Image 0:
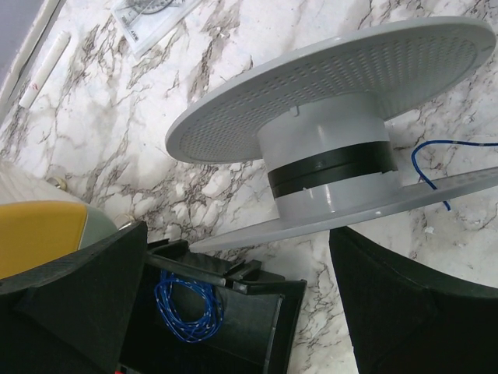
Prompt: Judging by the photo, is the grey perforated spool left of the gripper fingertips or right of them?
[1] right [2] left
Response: [1] right

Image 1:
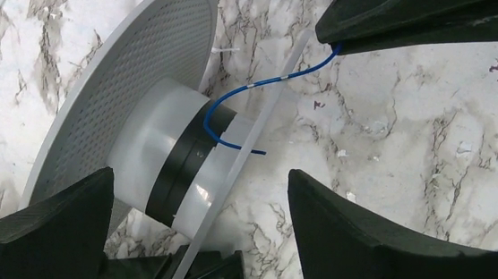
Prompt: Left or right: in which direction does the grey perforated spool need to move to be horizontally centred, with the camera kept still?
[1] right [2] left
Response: [1] right

